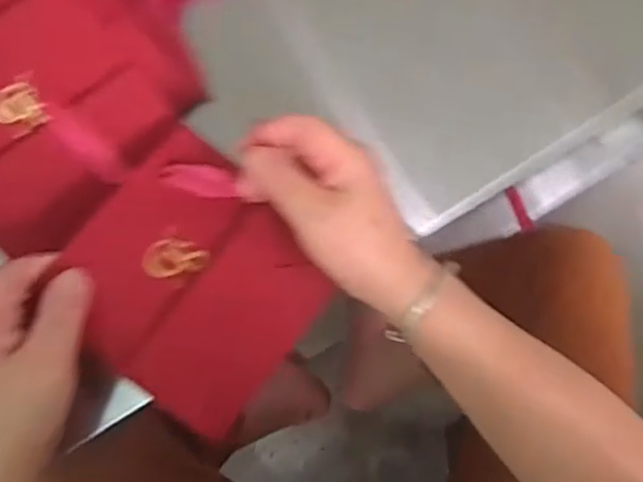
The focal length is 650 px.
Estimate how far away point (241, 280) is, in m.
0.39
